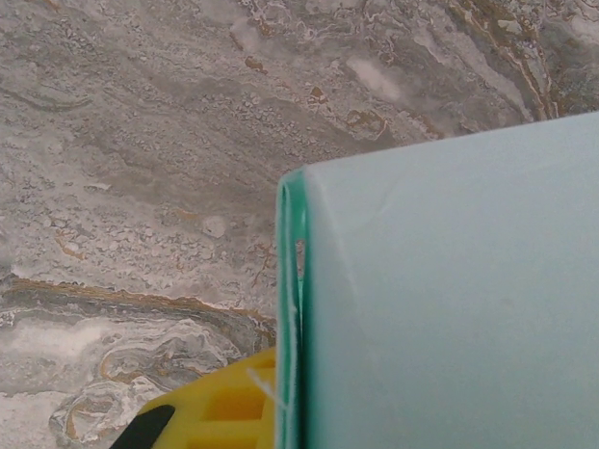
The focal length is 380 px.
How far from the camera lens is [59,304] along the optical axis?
162 millimetres

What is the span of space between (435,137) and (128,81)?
159 millimetres

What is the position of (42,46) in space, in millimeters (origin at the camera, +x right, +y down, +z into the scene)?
(-114, -79, 167)

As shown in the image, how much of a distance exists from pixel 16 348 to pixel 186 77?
0.140 metres

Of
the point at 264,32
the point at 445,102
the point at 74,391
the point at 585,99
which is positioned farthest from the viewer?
the point at 585,99

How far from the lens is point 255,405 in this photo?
0.071 m

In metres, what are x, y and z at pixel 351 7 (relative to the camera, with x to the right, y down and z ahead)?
(0.028, -0.116, 0.201)

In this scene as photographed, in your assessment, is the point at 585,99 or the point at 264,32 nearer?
the point at 264,32

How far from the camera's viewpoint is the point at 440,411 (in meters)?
0.060

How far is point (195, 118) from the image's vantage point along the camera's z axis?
0.590 feet

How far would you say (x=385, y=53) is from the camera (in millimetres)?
204

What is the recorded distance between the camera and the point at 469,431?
0.181 feet

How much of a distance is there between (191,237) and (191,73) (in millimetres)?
78

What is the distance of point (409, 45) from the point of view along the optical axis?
0.680 feet

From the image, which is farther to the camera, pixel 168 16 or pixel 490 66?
pixel 490 66

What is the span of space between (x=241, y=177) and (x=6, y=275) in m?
0.108

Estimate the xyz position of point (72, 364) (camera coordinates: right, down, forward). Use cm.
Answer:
(-9.8, 6.1, 16.2)

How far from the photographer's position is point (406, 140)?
8.01 inches

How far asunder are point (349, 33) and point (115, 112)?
0.409 ft

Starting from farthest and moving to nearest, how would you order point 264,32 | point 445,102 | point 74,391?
point 445,102, point 264,32, point 74,391

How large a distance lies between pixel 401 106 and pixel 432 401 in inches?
6.80

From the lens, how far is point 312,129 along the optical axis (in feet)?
0.631

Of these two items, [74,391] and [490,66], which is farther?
[490,66]
